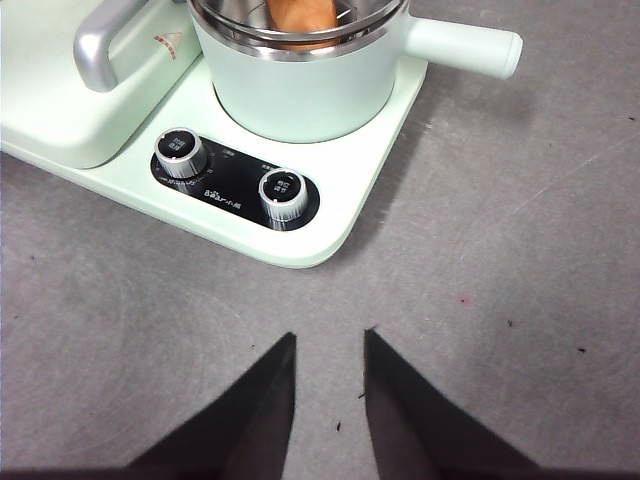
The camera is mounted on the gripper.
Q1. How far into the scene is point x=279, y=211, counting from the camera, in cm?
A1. roughly 31.0 cm

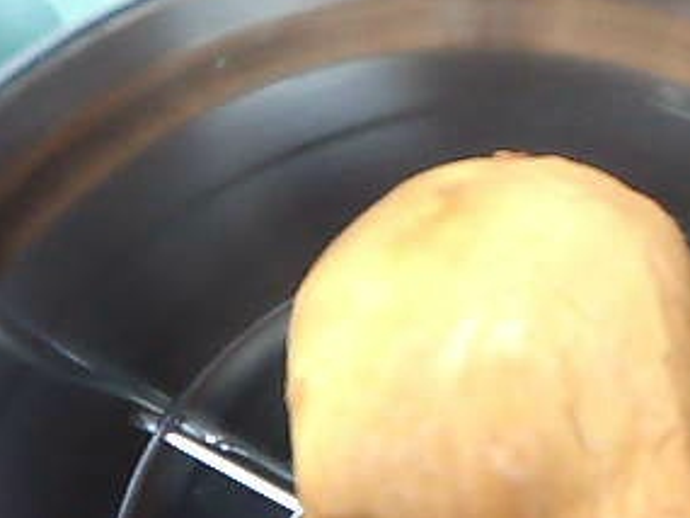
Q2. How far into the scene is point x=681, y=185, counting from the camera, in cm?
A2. roughly 13.3 cm

